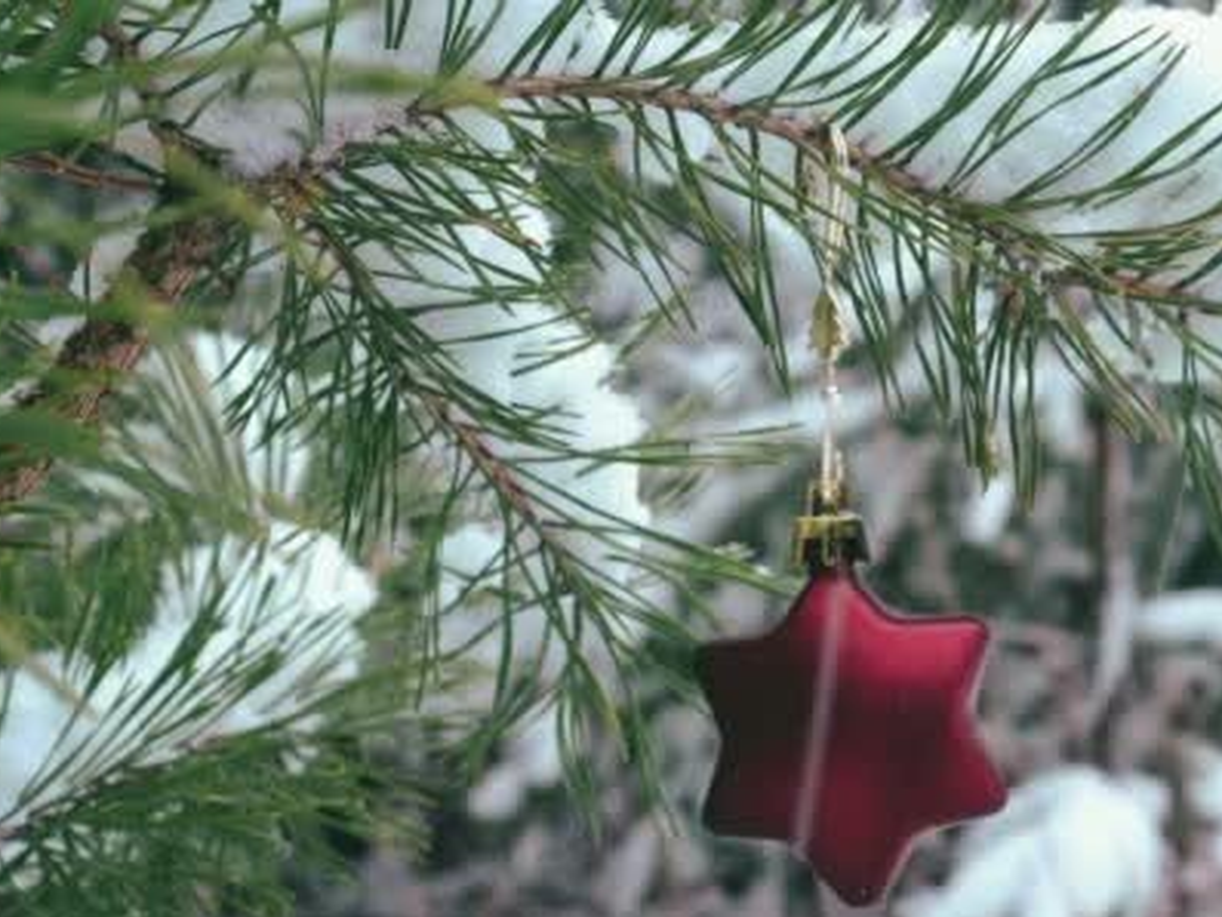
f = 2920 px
Q: So how far away from us is the star-shaped christmas ornament at (848,724) in this picture?
A: about 0.549 m
Q: How far from the camera would you say the ornament hanging loop at (829,343) is?
A: about 0.545 m
Q: Judging by the image, how wide do you think the star-shaped christmas ornament at (848,724) is?
A: about 0.047 m
Q: The star-shaped christmas ornament at (848,724), length end to end?
A: about 0.076 m
Q: What is the true length of the ornament hanging loop at (829,343), not its size in pixels?
A: about 0.084 m
